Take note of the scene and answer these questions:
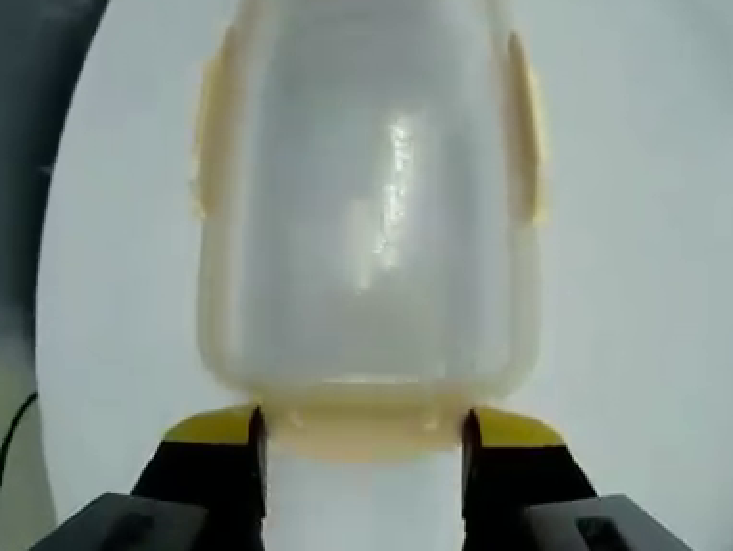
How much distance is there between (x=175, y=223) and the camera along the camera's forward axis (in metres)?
0.21

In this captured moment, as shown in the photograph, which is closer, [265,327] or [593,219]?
[265,327]

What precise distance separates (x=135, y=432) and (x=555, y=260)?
26.6 centimetres

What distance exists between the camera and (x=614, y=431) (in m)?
0.21

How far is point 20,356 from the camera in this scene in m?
0.20

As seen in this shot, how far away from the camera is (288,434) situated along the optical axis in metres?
0.12

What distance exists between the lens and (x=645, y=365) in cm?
21.3

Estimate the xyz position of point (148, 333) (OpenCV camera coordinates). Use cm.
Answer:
(-12.3, 3.6, 20.7)

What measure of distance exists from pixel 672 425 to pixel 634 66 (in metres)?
0.27

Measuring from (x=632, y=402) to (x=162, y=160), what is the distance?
1.081ft

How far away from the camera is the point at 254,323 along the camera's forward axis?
19.9 cm

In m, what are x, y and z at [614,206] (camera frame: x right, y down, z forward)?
(0.158, -0.040, 0.221)

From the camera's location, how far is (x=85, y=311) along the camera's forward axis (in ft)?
0.68

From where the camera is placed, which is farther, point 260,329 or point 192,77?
point 192,77

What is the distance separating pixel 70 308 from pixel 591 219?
1.079ft

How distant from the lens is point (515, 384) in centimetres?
20.9

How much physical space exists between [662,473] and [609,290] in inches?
5.83

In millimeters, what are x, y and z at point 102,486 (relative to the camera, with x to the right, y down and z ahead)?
(-167, 143, 196)

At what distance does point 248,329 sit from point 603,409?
0.21 meters

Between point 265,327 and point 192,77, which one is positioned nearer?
point 265,327

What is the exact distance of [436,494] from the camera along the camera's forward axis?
8.01 inches
